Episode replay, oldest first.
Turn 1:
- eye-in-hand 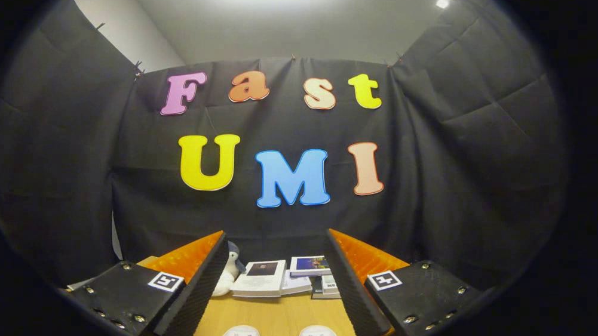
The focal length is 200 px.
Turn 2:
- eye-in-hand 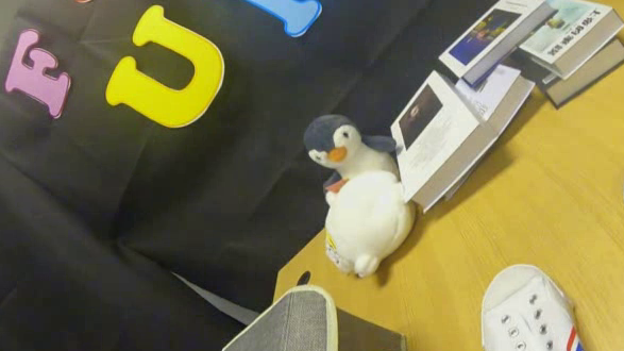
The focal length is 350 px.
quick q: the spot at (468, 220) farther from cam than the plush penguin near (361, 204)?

No.

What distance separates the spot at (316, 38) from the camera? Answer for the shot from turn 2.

About 30.6 inches.

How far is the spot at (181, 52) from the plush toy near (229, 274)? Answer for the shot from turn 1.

About 138.9 inches.

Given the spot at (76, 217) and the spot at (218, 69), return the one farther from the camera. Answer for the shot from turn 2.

The spot at (76, 217).

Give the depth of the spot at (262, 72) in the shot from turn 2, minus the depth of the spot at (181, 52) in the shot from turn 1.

-56.0 inches.

